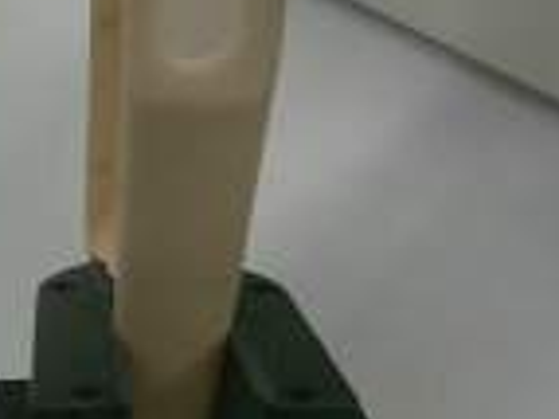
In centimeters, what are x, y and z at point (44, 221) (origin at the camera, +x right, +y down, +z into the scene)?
(-6.1, 0.3, 21.5)

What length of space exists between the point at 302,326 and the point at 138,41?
3.8cm

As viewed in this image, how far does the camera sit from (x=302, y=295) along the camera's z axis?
21.8cm

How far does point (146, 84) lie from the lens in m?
0.07

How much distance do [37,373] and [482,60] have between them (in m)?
0.22

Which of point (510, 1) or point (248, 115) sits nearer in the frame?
point (248, 115)

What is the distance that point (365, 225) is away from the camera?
0.781ft

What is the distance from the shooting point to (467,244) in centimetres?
24.1

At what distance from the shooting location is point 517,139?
0.27 metres

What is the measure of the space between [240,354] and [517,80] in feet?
0.69

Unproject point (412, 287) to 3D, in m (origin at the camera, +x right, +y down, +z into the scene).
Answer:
(0.032, 0.020, 0.228)

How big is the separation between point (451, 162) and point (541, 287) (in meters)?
0.04

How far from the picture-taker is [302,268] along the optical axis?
0.733 feet

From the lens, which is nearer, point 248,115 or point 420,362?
point 248,115

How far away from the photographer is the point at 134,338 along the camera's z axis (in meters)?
0.09

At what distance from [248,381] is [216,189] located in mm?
19

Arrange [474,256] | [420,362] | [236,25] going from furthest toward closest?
1. [474,256]
2. [420,362]
3. [236,25]

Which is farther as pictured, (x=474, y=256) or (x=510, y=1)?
(x=510, y=1)

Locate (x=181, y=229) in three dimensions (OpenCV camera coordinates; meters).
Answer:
(-0.009, 0.002, 0.080)

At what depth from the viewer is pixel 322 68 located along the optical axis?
0.28 meters

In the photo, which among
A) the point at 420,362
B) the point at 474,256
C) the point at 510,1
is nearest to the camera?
the point at 420,362

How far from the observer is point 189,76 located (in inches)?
2.78
